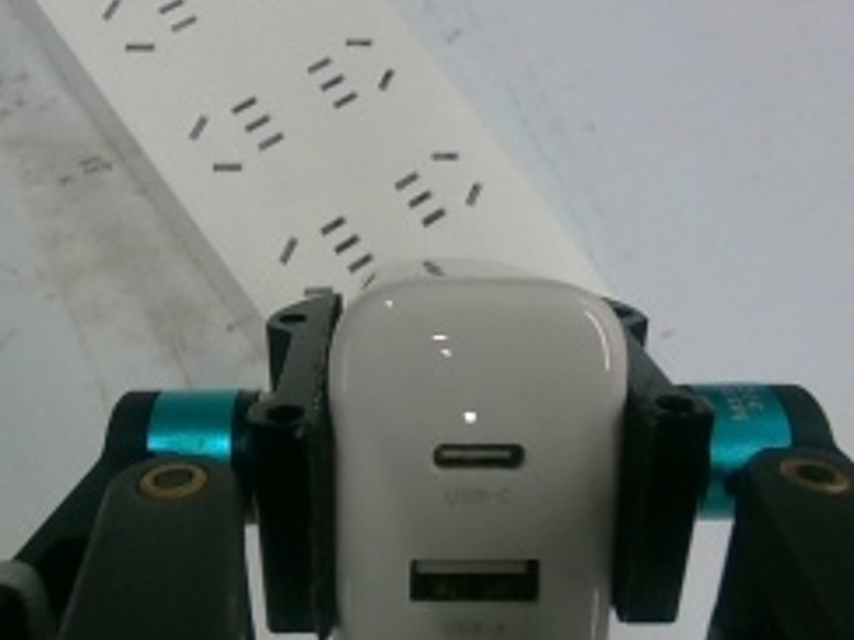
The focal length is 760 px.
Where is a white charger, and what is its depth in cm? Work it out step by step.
Pixel: (477, 354)
Edges: (337, 503), (614, 503)
Span in pixels = 614 − 337 = 277 px
Actual span ≈ 3.4 cm
Depth = focal length × actual span ÷ span in pixels = 760 × 3.4 ÷ 277 = 9.3 cm
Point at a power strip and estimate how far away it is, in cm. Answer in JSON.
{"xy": [271, 96], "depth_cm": 21.0}
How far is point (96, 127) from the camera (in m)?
0.23
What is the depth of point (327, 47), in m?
0.22
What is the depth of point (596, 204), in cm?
25.5
